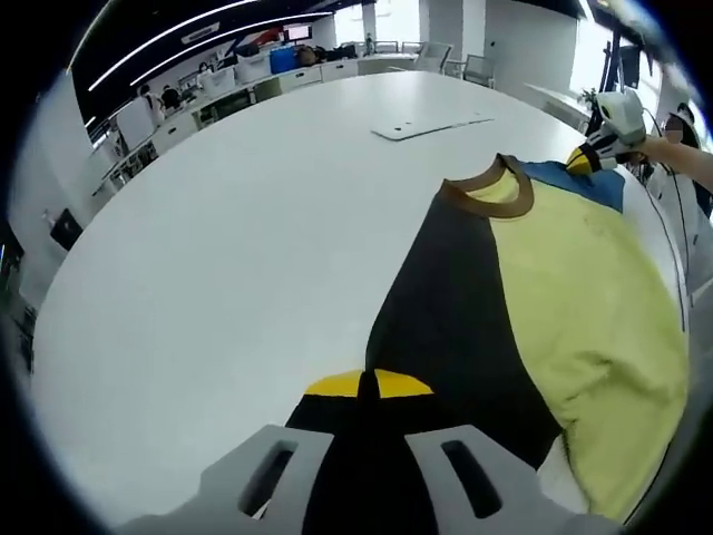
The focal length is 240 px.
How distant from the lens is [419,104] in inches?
15.73

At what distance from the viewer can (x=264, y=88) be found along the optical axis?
1.698 m

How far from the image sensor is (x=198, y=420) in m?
0.101

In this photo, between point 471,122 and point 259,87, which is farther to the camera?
point 259,87

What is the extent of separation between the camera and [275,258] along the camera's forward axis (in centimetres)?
17.5

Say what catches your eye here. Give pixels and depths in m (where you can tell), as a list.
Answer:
- white table (245, 256): 0.179 m
- brown collar (490, 192): 0.203 m
- yellow shirt (591, 301)
- flat white panel (429, 126): 0.313 m

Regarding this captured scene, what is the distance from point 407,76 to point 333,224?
2.882 feet

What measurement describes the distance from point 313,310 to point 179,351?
4.59 inches

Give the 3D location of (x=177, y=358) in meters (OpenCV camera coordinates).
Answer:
(-0.144, 0.068, 0.126)

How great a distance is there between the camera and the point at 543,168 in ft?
0.770

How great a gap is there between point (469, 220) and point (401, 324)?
108 millimetres

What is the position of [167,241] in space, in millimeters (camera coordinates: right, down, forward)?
(-239, -34, 205)

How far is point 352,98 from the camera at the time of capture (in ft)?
1.466

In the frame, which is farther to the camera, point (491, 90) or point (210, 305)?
point (491, 90)

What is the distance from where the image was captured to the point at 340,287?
0.157 m

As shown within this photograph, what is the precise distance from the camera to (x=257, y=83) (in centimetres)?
134.4

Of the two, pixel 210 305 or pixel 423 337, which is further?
pixel 210 305

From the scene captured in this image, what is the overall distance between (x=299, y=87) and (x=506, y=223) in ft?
7.215
